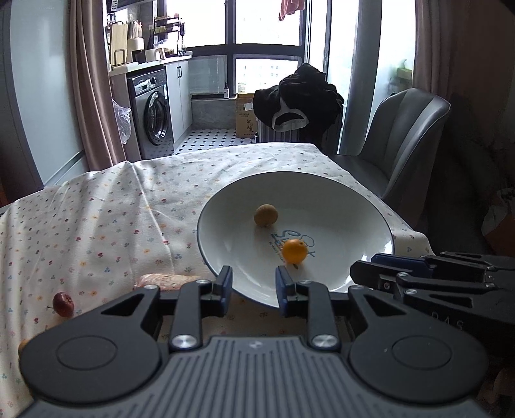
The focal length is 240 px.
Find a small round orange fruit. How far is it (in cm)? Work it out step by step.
Pixel: (294, 251)
Edges: (292, 238), (297, 266)
Span in pixels = √((297 - 292)² + (266 - 238)²) = 28 px
Actual span ≈ 2.9 cm
Distance from the camera = focal length × actual span / span in pixels = 240 × 2.9 / 28 = 24.9 cm
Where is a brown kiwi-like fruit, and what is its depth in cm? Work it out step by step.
Pixel: (266, 214)
Edges: (255, 221), (276, 209)
Span in pixels = √((276 - 255)² + (221 - 209)²) = 24 px
Actual span ≈ 2.8 cm
Distance from the camera = focal length × actual span / span in pixels = 240 × 2.8 / 24 = 28.0 cm
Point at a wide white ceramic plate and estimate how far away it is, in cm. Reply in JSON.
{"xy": [338, 199], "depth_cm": 29.3}
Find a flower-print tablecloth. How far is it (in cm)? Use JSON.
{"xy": [96, 219], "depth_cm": 29.0}
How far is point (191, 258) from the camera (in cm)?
24.8
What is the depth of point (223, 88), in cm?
242.5
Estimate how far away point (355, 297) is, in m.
0.082
